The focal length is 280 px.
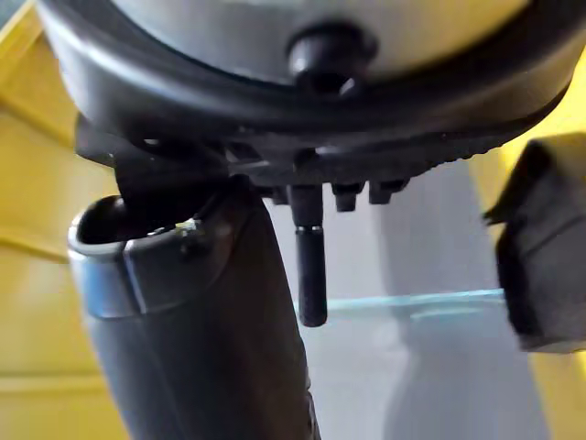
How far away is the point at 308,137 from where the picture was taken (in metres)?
0.062

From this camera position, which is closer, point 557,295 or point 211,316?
point 211,316

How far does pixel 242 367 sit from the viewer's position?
0.218 ft

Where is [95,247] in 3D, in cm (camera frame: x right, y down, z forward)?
(-4.2, 0.5, 5.7)

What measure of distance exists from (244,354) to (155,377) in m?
0.020

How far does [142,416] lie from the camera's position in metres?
0.066

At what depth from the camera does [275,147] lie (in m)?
0.066

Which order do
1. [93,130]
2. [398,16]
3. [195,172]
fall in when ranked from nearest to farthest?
[398,16], [195,172], [93,130]

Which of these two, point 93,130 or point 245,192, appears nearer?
point 245,192

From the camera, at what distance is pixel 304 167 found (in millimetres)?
76

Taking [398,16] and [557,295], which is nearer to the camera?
[398,16]

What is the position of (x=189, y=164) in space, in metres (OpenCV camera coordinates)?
(-0.027, -0.015, 0.069)

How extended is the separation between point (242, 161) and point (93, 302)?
46 millimetres

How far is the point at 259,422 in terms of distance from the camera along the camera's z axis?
7.5 cm

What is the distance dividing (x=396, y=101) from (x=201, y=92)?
40 millimetres

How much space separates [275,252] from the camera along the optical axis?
8.0 cm

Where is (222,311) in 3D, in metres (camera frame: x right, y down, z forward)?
(-0.017, 0.019, 0.061)

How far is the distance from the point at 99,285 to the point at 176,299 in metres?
0.016

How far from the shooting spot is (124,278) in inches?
2.16

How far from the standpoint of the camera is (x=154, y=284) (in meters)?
0.056

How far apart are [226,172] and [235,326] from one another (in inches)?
1.51

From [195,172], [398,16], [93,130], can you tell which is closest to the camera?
[398,16]

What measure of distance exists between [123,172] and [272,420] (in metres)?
0.077
